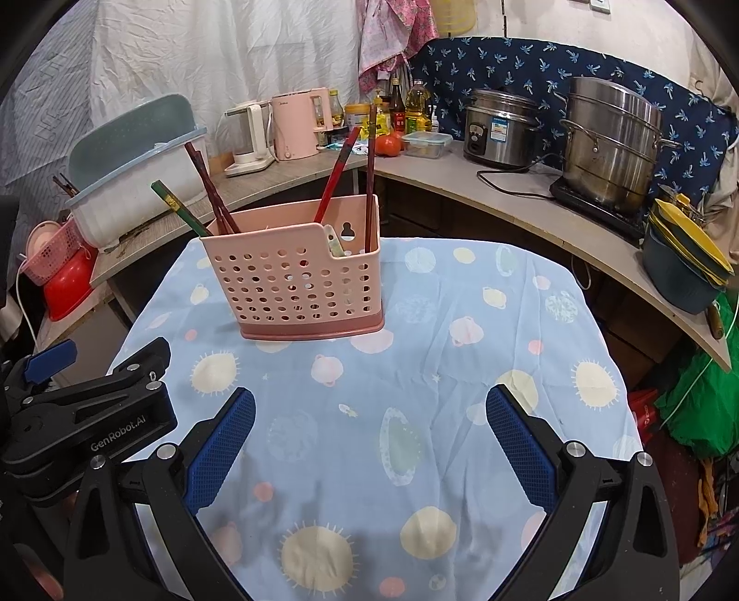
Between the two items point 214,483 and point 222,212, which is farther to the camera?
point 222,212

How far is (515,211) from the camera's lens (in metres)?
0.539

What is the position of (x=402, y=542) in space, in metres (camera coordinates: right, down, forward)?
(0.024, 0.186, 0.174)

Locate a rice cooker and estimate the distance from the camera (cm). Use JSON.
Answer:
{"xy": [501, 127], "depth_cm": 67.1}

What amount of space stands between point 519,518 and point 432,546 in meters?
0.078

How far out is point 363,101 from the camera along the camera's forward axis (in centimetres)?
102.7

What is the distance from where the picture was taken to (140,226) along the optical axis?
547 mm

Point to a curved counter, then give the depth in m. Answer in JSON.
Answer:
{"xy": [531, 208], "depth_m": 0.557}

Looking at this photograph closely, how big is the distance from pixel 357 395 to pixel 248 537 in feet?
0.593

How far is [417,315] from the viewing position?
35.3 centimetres

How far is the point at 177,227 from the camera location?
0.502 meters

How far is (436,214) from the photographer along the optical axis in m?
0.825

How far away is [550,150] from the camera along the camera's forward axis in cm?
83.0

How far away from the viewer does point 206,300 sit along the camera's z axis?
0.396 meters

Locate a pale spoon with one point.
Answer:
(335, 243)

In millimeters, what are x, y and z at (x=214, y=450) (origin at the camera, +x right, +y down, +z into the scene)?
(-43, 38, 64)

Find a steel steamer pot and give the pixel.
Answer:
(610, 148)

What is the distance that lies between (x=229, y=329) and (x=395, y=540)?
0.320 metres

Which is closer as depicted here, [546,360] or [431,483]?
[431,483]

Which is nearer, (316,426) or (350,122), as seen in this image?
(316,426)

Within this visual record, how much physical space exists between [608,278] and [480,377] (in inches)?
19.62
